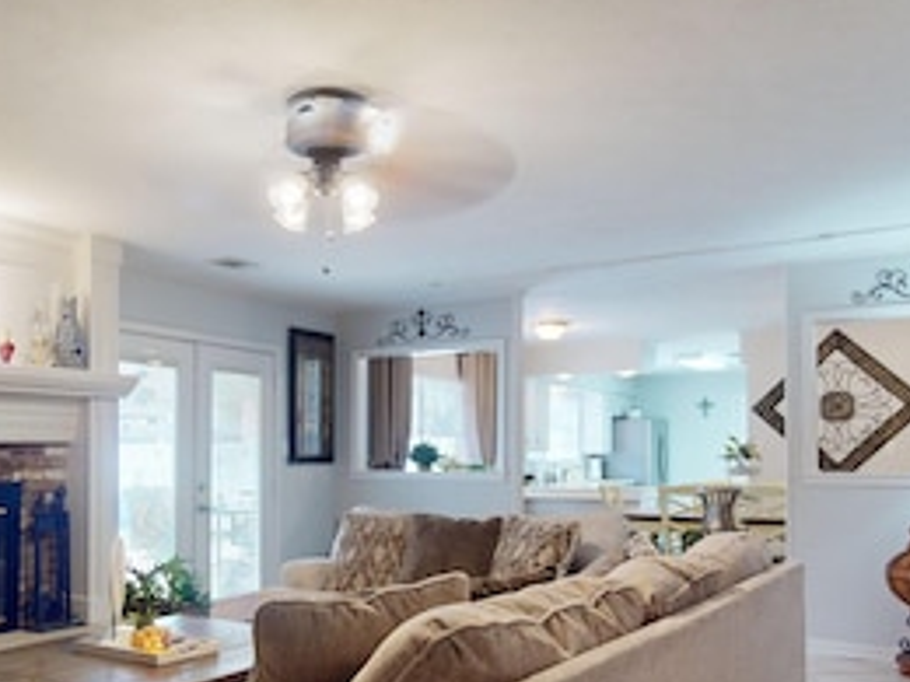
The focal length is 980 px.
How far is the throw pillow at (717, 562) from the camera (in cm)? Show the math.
Edges: (691, 583), (774, 542)
True size ~ 26.4 cm
Apparent size = sqrt((774 - 691)**2 + (583 - 542)**2) = 93 px
Depth = focal length * true size / apparent size = 980 * 26.4 / 93 = 278.2 cm
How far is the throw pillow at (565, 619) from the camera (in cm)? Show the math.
Edges: (481, 601), (646, 621)
True size ~ 34.8 cm
Apparent size = sqrt((646 - 481)**2 + (621 - 601)**2) = 166 px
Depth = focal length * true size / apparent size = 980 * 34.8 / 166 = 205.4 cm
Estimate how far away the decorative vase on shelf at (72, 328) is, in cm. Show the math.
Edges: (70, 296), (70, 368)
True size ~ 36.5 cm
Apparent size = 368 - 296 = 72 px
Depth = focal length * true size / apparent size = 980 * 36.5 / 72 = 496.8 cm
